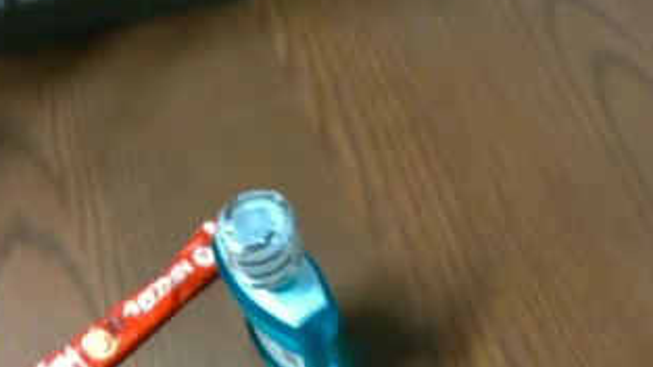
Depth to pixel (x=635, y=57), please. (Unit: inches) Reply in plain English.
I'd say 21.8 inches.
what is distance of pixel (x=560, y=278) to the camera
(Unit: inches) Reply in plain English.
Pixel (x=560, y=278) sits about 17.5 inches away.
How far away from the viewer does pixel (x=46, y=230) sit? (Unit: inches) Reply in plain English.
It's 19.1 inches away.
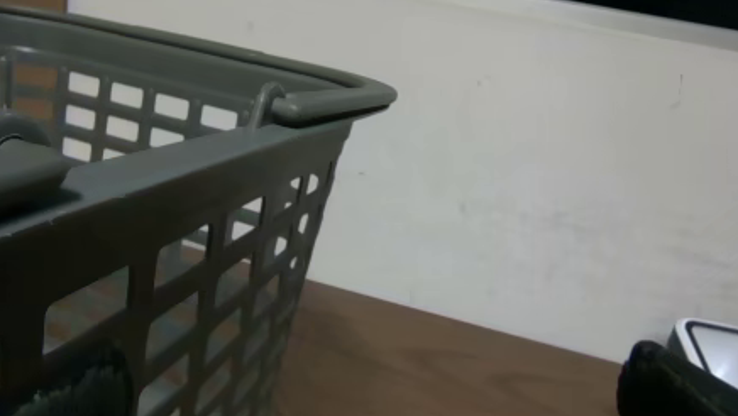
Depth to pixel (x=339, y=313), please. (Unit: inches) Reply in plain English.
I'd say 24.4 inches.
what is distance of pixel (x=569, y=330) to the camera
(Unit: inches) Reply in plain English.
Pixel (x=569, y=330) sits about 25.0 inches away.
How far away from the viewer does pixel (x=525, y=393) sit? (Unit: inches) Reply in plain English.
It's 21.3 inches away.
